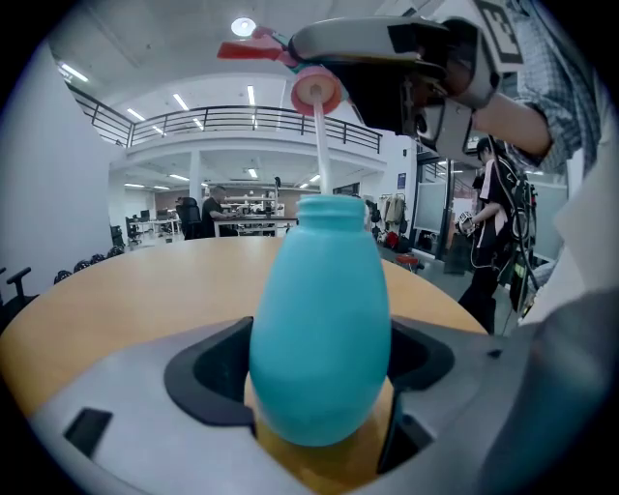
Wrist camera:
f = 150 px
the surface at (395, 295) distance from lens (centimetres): 24.4
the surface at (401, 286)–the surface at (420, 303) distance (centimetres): 6.3
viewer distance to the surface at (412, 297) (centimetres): 23.3
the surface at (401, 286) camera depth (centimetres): 27.5
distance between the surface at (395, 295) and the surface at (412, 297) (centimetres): 3.5
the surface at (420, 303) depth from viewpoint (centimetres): 21.4
